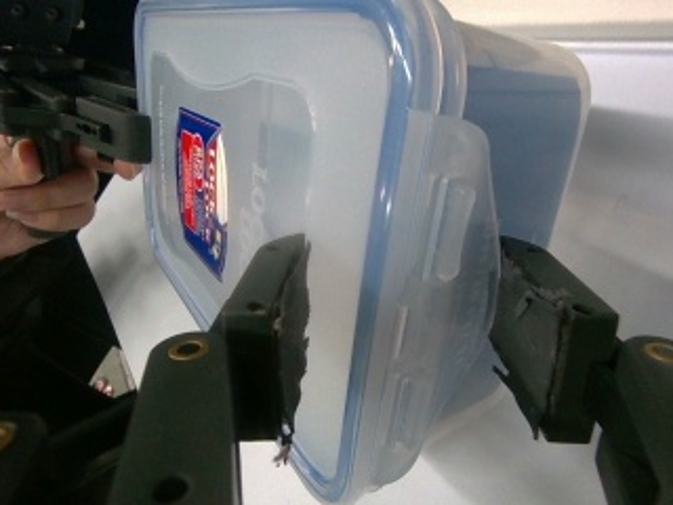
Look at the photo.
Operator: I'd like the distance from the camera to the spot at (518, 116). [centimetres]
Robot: 9.3 centimetres.
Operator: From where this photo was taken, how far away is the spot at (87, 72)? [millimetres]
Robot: 274 millimetres.
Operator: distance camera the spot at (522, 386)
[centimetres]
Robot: 8.2 centimetres.
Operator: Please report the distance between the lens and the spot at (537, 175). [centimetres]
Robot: 10.7 centimetres.
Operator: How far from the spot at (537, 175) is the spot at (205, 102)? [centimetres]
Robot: 12.0 centimetres.
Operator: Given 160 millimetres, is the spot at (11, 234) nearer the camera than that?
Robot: No.
